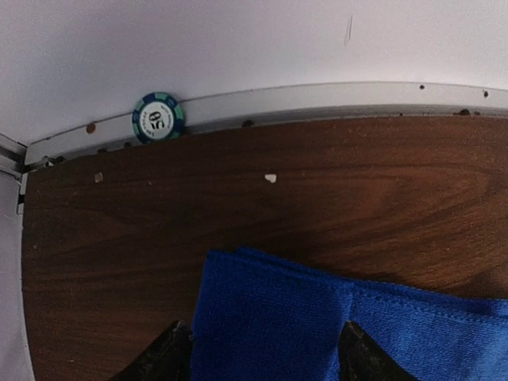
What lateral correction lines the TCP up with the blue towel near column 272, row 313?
Roughly 0.004 meters to the right.
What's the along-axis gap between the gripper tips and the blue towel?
0.011 meters from the fingertips.
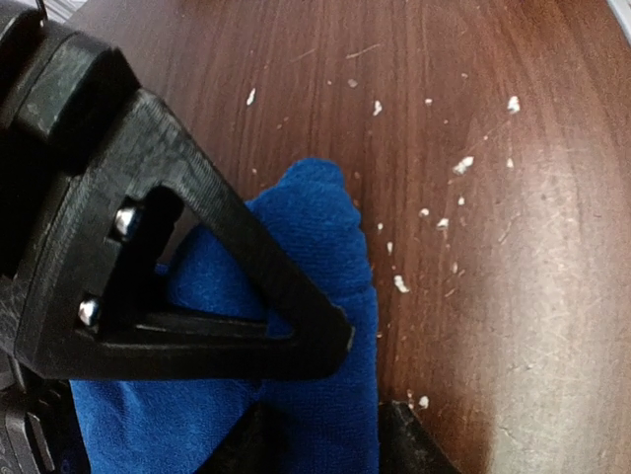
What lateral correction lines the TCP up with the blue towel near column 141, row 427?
Roughly 0.079 meters to the left.
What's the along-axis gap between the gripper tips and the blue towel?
0.008 meters from the fingertips.
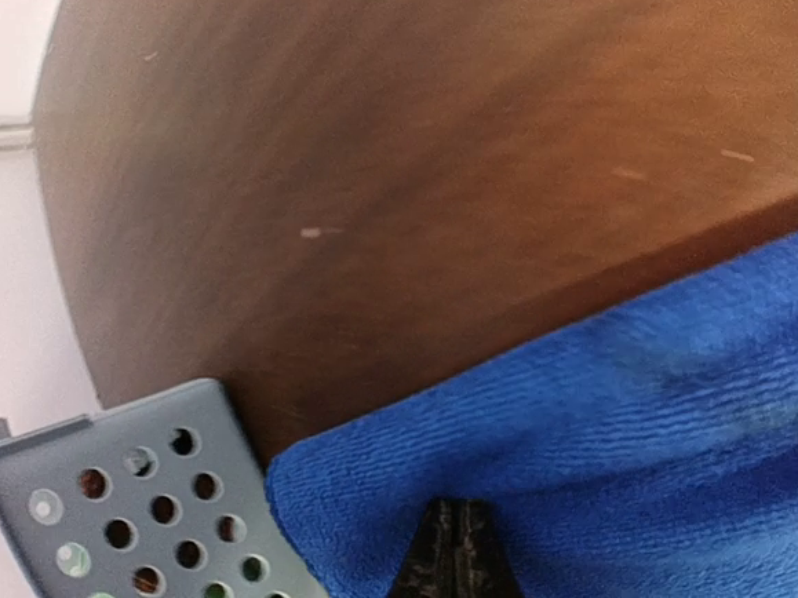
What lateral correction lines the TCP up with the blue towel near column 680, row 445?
Roughly 0.036 meters to the right.
